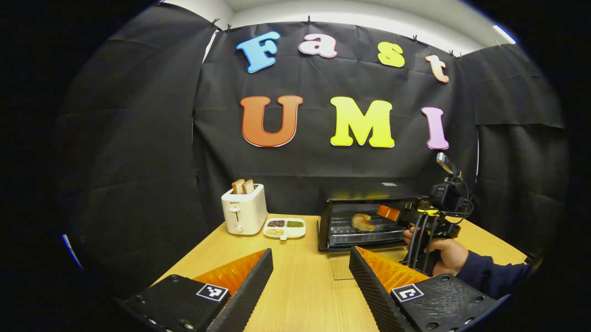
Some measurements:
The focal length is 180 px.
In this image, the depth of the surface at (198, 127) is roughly 76 cm.
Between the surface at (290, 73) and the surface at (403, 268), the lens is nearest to the surface at (403, 268).
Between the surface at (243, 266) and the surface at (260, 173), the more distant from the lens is the surface at (260, 173).
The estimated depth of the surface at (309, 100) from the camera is 79 cm.
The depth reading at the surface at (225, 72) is 76 cm.
